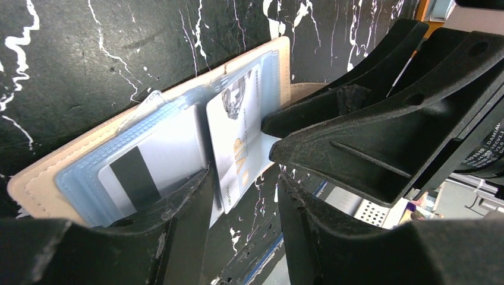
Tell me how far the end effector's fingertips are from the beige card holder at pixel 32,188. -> ~9.5 centimeters
